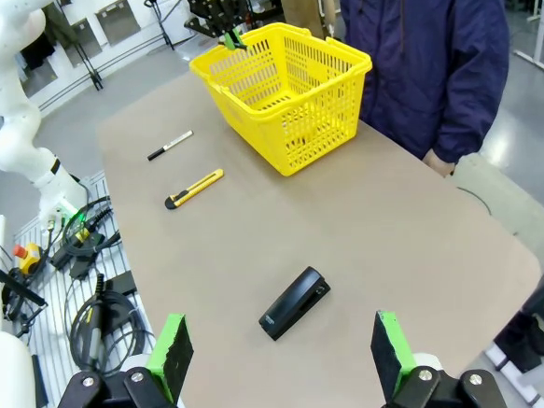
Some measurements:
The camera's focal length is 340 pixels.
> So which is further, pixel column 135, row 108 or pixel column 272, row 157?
The farther one is pixel column 135, row 108.
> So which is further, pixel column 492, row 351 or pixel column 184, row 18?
The farther one is pixel column 184, row 18.
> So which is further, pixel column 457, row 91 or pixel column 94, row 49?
The farther one is pixel column 94, row 49.
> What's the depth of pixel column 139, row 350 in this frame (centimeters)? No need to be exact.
Maybe 65 cm.
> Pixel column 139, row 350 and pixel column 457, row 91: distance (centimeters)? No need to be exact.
~90 cm
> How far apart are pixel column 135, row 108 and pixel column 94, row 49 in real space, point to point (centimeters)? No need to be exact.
My estimate is 334 cm.
